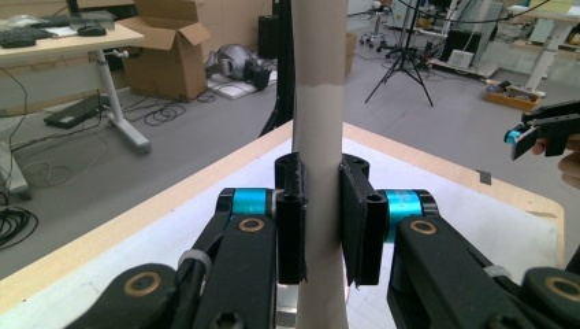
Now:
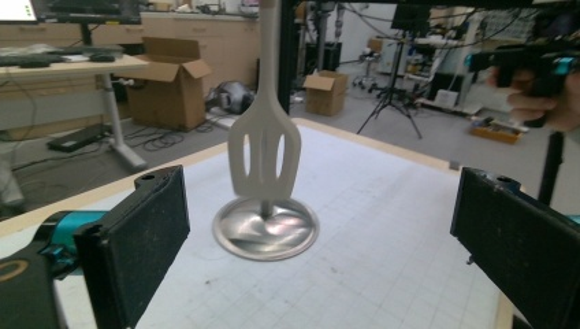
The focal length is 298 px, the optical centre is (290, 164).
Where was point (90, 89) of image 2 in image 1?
[83, 62]
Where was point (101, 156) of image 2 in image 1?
[102, 133]
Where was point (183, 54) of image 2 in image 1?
[180, 16]
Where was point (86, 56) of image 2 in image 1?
[74, 30]
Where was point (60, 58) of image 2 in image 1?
[46, 32]
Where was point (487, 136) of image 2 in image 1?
[502, 102]
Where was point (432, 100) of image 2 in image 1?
[446, 61]
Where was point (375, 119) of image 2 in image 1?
[385, 85]
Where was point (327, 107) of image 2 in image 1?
[334, 71]
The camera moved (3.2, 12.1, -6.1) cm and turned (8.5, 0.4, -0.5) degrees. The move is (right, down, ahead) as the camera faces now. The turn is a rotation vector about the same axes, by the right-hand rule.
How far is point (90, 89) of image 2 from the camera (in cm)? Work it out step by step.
In image 1: (83, 62)
Lens distortion: small
Corrected for the turn = (83, 62) rotated by (-8.5, -0.4, 0.5) degrees = (89, 107)
Parallax in y = 107 - 89 = 18 px
Pixels from centre = 107 - 164 = -57 px
Depth = (focal length · move down - pixels from centre · move ahead) / parallax = (298 · 12.1 - (-57) · (-6.1)) / 18 = (3605.8 - 347.7) / 18 = 3258.1 / 18 = 181.0 cm
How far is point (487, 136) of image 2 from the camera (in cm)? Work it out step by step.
In image 1: (502, 102)
Lens distortion: small
Corrected for the turn = (502, 102) rotated by (-8.5, -0.4, 0.5) degrees = (495, 149)
Parallax in y = 149 - 136 = 13 px
Pixels from centre = 149 - 164 = -15 px
Depth = (focal length · move down - pixels from centre · move ahead) / parallax = (298 · 12.1 - (-15) · (-6.1)) / 13 = (3605.8 - 91.5) / 13 = 3514.3 / 13 = 270.3 cm
